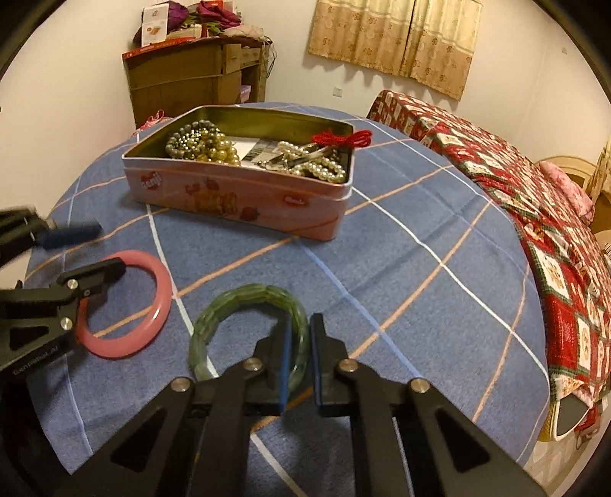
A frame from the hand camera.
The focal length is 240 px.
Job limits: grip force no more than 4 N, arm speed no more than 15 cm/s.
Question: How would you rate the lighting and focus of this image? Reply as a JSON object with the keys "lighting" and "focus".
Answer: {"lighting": "bright indoor light", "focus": "mostly sharp"}

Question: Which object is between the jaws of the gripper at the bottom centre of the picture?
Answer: A green bangle

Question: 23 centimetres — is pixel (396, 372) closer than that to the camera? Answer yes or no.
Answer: yes

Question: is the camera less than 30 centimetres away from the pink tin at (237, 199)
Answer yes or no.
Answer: yes

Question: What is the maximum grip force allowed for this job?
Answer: 4 N

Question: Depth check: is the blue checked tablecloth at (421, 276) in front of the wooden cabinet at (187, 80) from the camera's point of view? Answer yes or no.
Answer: yes

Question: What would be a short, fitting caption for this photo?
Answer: Robot grippers working with bangles in a bedroom

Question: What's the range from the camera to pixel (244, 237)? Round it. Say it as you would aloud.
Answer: seventeen centimetres

